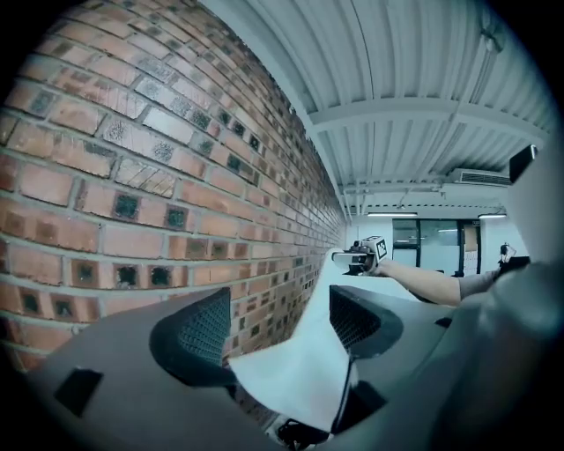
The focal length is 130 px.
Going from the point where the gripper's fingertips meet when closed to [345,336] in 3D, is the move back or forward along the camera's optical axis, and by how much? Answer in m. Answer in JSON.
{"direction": "back", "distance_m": 0.047}

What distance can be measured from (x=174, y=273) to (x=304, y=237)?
0.689 meters

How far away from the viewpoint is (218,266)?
0.317 m

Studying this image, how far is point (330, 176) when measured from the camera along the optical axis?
63.47 inches

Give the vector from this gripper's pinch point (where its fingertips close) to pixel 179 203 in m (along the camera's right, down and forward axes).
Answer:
(-0.215, -0.096, 0.124)

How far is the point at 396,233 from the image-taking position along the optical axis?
3.186m

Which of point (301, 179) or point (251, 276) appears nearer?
point (251, 276)

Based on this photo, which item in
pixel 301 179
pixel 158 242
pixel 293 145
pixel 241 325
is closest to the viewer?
pixel 158 242

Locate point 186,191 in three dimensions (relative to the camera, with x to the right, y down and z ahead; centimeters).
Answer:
(-19.9, -7.0, 24.5)

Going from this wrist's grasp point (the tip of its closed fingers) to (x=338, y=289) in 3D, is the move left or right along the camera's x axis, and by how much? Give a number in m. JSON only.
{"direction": "right", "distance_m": 0.031}

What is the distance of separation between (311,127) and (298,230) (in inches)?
36.16

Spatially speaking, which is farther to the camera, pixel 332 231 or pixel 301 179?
pixel 332 231

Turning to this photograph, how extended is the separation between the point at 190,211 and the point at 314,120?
54.37 inches

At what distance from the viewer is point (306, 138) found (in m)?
0.861

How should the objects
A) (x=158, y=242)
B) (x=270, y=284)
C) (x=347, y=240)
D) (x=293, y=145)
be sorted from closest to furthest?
(x=158, y=242)
(x=270, y=284)
(x=293, y=145)
(x=347, y=240)

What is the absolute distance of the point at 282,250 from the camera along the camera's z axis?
23.01 inches

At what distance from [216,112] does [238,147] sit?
0.119 meters

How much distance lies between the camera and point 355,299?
6.3 cm

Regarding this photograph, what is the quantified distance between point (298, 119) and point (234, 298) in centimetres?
103.1

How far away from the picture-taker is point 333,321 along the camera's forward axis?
0.076 m

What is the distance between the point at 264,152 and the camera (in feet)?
1.524

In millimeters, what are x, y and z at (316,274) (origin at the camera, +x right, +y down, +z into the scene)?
(310, 427, 1078)

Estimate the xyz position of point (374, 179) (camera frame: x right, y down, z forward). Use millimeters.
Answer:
(1686, -818, 2048)

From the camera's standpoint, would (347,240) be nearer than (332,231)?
No

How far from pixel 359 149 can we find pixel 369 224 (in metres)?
2.600

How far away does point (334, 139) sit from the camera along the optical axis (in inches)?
56.28

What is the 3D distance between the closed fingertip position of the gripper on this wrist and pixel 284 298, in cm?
58.1
